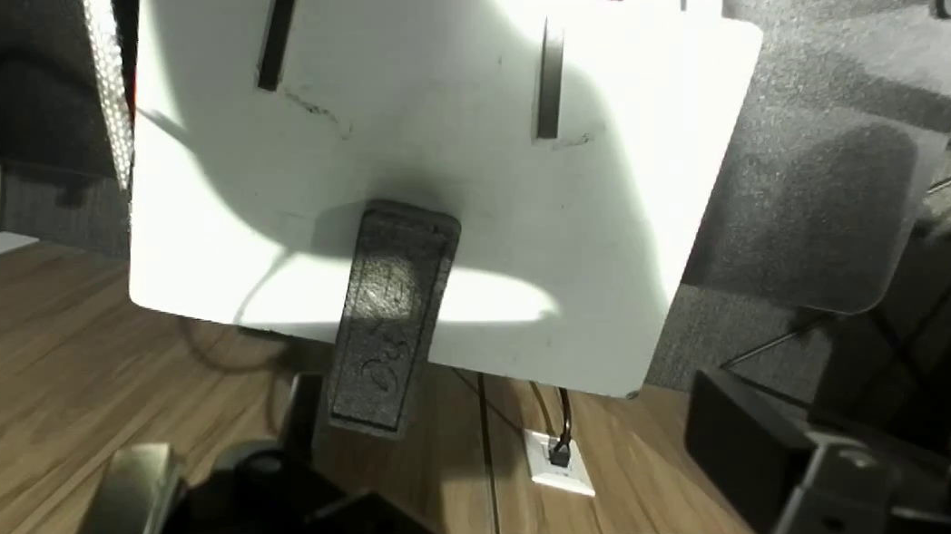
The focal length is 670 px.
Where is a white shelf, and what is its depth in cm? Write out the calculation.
Position in the image: (520, 208)
Endpoints: (134, 179), (707, 199)
Size in pixels = √((707 − 134)² + (199 − 179)²) = 573 px
Physical size ≈ 31.0 cm
Depth = focal length × physical size ÷ size in pixels = 670 × 31.0 ÷ 573 = 36.2 cm
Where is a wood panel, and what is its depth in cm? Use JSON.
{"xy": [40, 409], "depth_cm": 77.4}
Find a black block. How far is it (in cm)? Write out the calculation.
Position in the image: (394, 317)
Endpoints: (365, 433), (414, 206)
Size in pixels = √((414 − 365)² + (433 − 206)²) = 232 px
Physical size ≈ 12.6 cm
Depth = focal length × physical size ÷ size in pixels = 670 × 12.6 ÷ 232 = 36.4 cm
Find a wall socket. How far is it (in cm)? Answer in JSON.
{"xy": [573, 475], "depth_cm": 92.0}
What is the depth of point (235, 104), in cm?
35.5
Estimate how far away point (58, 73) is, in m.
0.411
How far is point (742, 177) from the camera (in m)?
0.401
